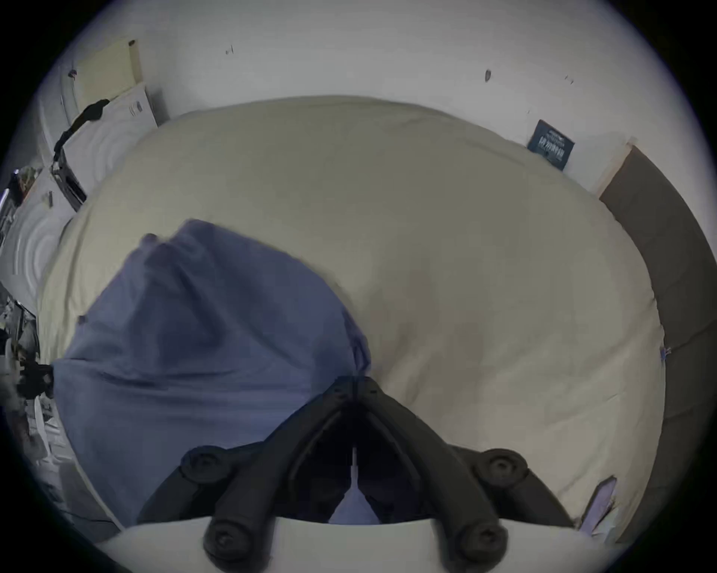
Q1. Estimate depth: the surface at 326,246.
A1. About 19.2 centimetres

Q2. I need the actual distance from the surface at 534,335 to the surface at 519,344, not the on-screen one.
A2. About 2.6 centimetres

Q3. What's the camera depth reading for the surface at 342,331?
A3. About 15.2 centimetres

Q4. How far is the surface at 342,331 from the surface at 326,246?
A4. About 8.2 centimetres

